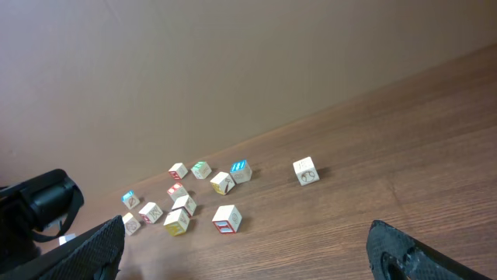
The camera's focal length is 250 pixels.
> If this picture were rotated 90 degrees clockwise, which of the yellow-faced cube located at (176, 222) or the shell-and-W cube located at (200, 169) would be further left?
the yellow-faced cube
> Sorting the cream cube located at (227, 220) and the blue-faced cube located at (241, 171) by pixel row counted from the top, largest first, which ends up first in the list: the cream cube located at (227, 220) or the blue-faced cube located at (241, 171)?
the cream cube
